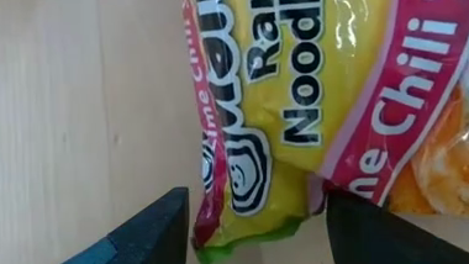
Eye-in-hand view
hand lateral shift for the packet at (398,25) (mm; count right as positive): 24
the packet at (398,25) vertical alignment error from the gripper's centerline, hand camera (mm; positive means up): 49
depth at the packet at (398,25) (mm): 76
